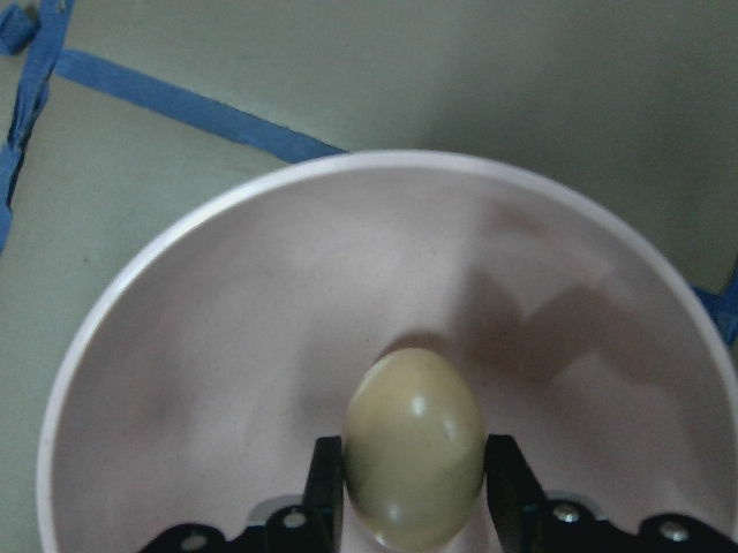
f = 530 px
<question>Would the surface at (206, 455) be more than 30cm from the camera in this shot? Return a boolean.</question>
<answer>false</answer>
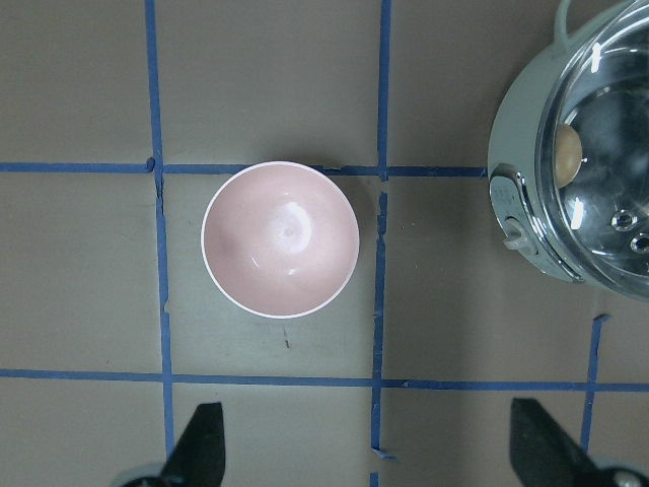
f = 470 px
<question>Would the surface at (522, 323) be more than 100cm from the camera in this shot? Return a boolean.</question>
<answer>false</answer>
